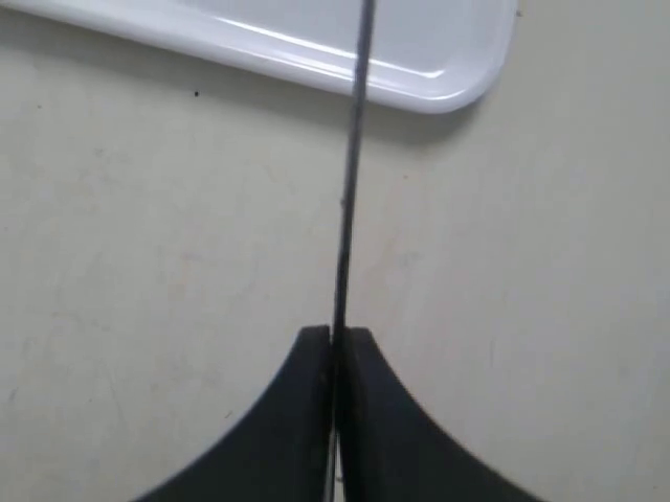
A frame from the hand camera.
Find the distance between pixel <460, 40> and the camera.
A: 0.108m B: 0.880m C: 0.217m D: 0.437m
C
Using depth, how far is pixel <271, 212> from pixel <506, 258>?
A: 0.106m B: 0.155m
A
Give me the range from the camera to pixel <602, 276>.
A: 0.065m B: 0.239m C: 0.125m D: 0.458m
B
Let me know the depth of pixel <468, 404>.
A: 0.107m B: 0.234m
B
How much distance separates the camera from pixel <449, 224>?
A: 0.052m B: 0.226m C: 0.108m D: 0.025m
B
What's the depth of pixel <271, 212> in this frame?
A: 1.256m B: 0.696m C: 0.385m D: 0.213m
D
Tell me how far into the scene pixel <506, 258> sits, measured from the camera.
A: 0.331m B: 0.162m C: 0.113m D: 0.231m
D
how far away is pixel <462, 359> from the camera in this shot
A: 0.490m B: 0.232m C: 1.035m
B
